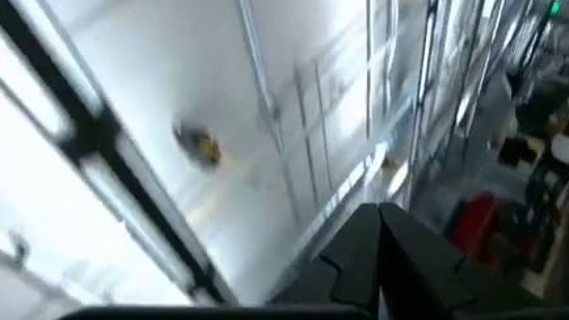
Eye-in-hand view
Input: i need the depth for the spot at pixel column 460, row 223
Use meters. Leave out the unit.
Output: 5.21
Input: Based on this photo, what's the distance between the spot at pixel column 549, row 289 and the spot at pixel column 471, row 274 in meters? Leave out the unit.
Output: 2.70
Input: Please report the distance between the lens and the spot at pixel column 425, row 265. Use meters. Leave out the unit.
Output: 0.07
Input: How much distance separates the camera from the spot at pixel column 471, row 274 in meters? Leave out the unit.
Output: 0.06
